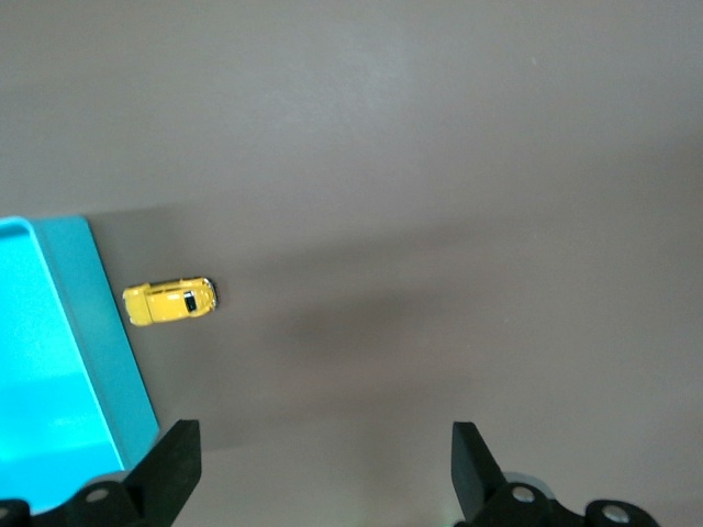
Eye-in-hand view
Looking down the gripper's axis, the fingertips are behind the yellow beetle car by 330 millimetres.
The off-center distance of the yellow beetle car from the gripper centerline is 206 millimetres left.
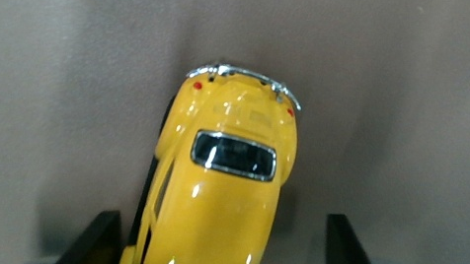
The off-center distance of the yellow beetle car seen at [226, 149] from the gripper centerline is 4 millimetres right.
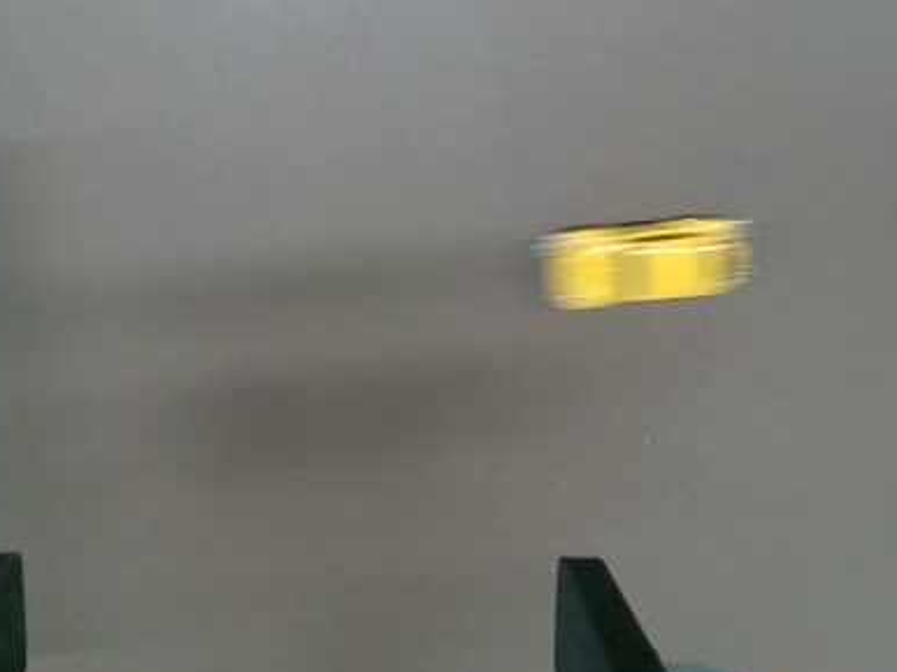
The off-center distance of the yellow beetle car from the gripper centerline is 203 millimetres right.
